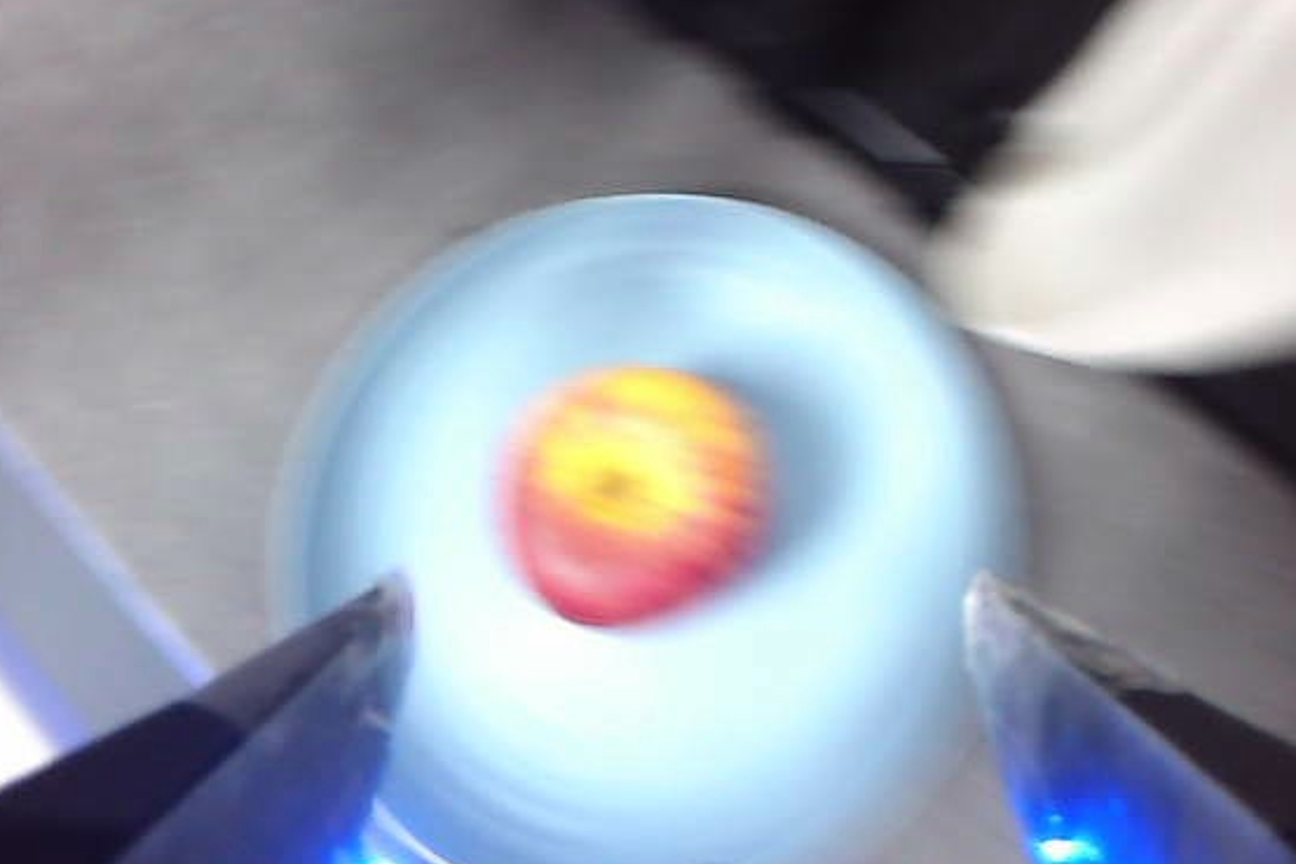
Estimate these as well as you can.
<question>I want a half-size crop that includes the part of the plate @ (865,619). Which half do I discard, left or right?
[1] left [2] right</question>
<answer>[1]</answer>
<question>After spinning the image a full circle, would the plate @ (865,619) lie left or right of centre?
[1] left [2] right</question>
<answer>[2]</answer>
